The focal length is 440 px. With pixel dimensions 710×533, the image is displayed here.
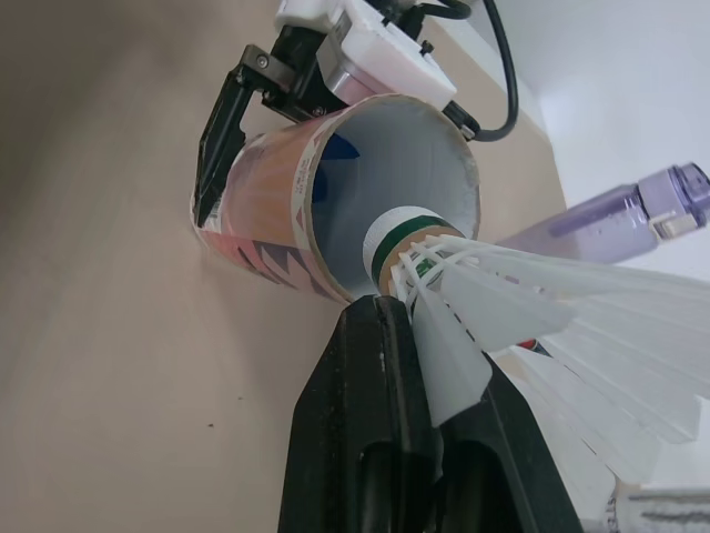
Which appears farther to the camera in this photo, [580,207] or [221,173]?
[580,207]

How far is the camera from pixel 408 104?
0.406 feet

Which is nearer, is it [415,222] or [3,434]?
[415,222]

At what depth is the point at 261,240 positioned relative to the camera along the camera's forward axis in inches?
5.98

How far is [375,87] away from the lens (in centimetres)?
15.3

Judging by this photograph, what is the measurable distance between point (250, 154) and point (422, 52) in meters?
0.080

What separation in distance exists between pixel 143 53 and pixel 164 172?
3.20 inches

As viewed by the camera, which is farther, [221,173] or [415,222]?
[221,173]

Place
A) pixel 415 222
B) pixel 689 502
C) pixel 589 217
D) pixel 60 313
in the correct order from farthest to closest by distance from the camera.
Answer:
pixel 589 217
pixel 689 502
pixel 60 313
pixel 415 222

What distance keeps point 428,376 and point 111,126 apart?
9.26 inches

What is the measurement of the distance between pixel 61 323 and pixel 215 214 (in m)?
0.079

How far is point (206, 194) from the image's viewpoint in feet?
0.673

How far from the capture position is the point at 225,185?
19.8cm

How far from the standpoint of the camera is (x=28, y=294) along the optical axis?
0.580 feet

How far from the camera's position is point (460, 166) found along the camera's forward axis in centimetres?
13.6

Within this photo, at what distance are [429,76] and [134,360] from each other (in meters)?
0.173

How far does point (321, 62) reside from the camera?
0.544 ft

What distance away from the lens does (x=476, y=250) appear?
0.086m

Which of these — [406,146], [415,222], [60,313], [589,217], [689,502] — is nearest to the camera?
[415,222]

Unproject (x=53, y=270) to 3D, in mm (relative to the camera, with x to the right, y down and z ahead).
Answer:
(-132, 0, 187)

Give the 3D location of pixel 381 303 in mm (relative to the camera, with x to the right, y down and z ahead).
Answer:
(4, 6, 80)

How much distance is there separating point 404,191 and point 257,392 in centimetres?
14.4

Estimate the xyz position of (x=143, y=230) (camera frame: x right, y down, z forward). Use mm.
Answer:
(-110, -20, 221)
